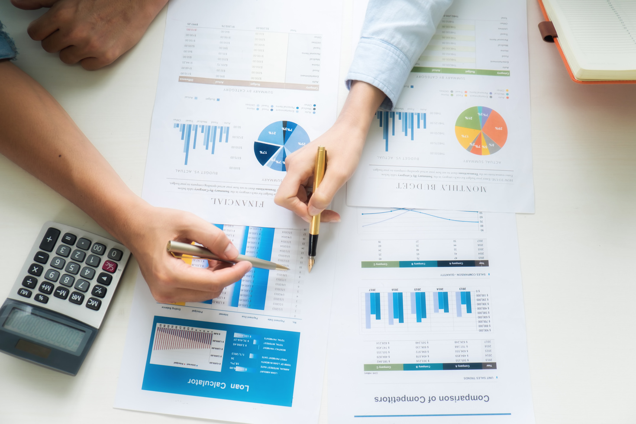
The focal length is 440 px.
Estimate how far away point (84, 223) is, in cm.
49.2
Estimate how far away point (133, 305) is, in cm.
47.3
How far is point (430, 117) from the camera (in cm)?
51.7
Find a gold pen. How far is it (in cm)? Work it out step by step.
Pixel: (316, 218)
Edges: (310, 271), (321, 146)
Size in pixels = sqrt((321 - 310)^2 + (271 - 146)^2) = 125 px
Actual size ≈ 13.1 cm
Depth = focal length * actual size / size in pixels = 440 * 13.1 / 125 = 46.1 cm
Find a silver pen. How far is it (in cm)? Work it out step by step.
Pixel: (210, 255)
Edges: (166, 246), (288, 268)
Size in pixels = sqrt((288 - 166)^2 + (268 - 246)^2) = 124 px
Actual size ≈ 12.1 cm
Depth = focal length * actual size / size in pixels = 440 * 12.1 / 124 = 42.9 cm
